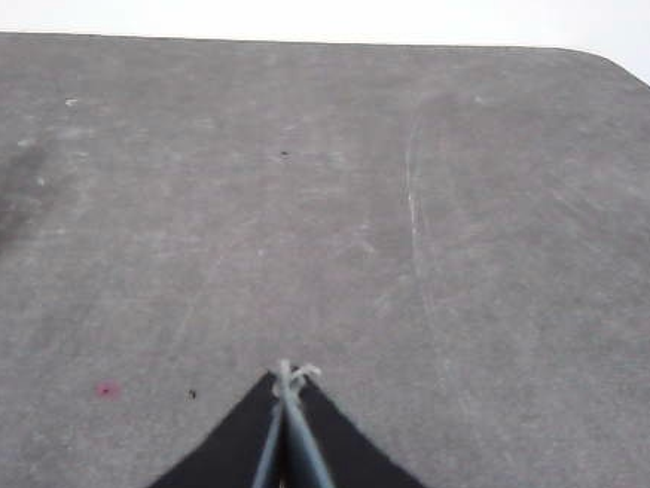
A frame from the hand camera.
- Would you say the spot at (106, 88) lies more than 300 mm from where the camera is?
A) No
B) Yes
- B) Yes
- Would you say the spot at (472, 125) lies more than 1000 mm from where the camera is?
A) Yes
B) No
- B) No
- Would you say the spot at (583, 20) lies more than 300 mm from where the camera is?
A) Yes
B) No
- A) Yes
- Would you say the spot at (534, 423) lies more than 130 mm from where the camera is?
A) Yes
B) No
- A) Yes
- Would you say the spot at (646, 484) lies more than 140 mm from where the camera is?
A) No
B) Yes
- B) Yes
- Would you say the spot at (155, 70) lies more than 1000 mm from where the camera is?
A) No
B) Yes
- A) No
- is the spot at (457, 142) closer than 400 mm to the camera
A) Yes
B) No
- B) No
